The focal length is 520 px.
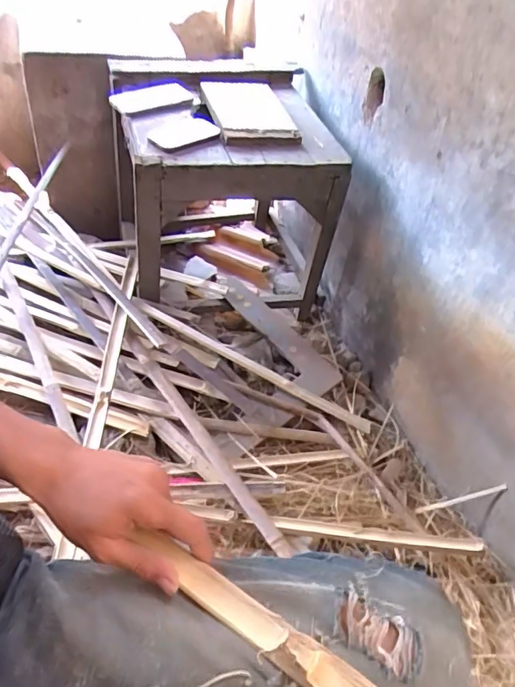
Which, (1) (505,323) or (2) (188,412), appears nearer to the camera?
(1) (505,323)

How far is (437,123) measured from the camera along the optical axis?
0.89 m

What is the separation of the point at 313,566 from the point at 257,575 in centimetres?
4.6

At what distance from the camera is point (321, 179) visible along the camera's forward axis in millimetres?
1014

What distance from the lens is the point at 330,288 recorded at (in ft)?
4.36

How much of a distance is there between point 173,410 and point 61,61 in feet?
2.89

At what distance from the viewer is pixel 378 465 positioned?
101.2 cm

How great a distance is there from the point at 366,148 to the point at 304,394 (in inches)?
20.23

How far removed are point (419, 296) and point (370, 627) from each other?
716mm

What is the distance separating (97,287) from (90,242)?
305 millimetres

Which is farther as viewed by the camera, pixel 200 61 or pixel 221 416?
pixel 200 61

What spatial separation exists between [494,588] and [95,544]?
73.2 centimetres

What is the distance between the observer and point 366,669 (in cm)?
34.0

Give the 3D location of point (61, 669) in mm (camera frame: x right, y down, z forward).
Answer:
(-140, 234, 370)

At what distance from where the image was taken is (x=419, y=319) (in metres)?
0.99

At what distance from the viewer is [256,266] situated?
142.9 centimetres

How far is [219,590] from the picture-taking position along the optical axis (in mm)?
375

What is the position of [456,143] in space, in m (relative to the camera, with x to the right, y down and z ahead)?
(0.323, -0.324, 0.839)

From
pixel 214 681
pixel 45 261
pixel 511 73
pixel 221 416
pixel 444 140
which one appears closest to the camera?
pixel 214 681

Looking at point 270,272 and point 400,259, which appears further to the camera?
point 270,272

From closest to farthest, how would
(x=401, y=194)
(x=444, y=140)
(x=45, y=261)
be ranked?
1. (x=444, y=140)
2. (x=401, y=194)
3. (x=45, y=261)

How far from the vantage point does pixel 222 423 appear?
1.03 metres

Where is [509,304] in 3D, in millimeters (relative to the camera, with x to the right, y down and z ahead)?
(370, -57, 757)
